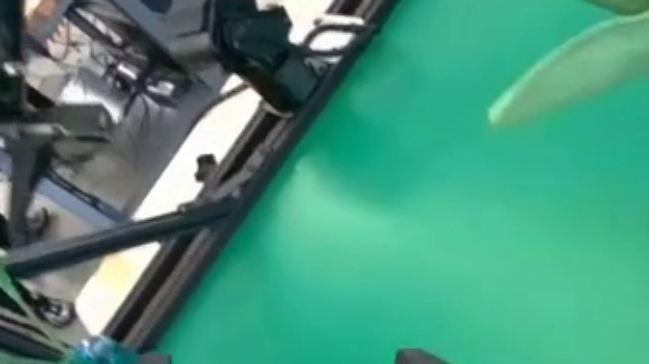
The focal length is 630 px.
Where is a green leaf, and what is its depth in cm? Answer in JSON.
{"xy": [634, 47], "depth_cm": 16.6}
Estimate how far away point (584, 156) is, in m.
0.41
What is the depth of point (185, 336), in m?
0.61
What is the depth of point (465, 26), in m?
0.54
